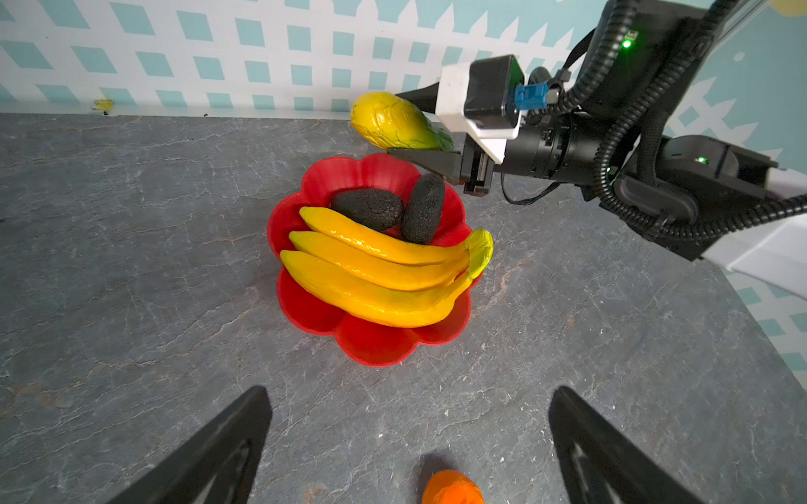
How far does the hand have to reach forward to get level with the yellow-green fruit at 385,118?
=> 210 mm
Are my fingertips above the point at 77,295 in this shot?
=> no
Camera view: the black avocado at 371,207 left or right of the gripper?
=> left
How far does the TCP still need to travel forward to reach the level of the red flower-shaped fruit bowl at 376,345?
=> 156 mm
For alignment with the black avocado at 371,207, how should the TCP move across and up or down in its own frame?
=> left: 40 mm, then down: 30 mm
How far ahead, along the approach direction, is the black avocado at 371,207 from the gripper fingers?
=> 267 mm
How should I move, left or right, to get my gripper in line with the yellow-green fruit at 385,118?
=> left
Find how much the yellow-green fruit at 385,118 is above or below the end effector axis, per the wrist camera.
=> up: 68 mm
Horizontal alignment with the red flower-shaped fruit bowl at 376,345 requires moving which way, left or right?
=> left
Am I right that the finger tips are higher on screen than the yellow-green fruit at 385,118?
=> no
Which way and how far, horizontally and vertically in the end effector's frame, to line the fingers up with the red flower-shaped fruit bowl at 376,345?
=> left: 29 mm, then down: 131 mm
